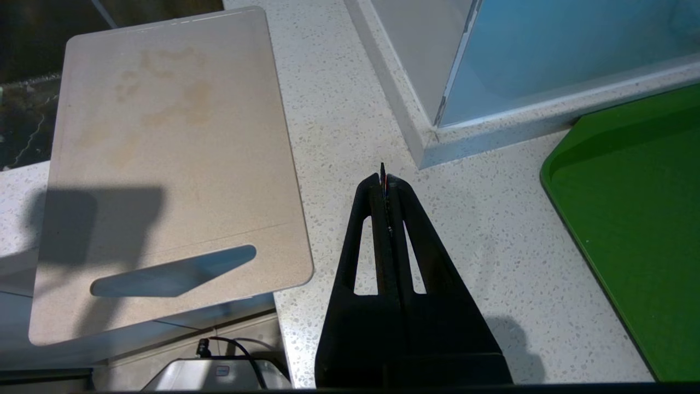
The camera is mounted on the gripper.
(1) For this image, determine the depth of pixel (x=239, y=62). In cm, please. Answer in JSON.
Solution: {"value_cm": 42.3}
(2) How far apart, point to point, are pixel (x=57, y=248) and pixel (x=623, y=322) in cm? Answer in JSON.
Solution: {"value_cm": 51.0}
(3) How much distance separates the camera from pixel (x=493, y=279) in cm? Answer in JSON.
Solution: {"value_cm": 31.5}
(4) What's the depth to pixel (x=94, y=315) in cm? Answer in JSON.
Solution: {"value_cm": 29.5}
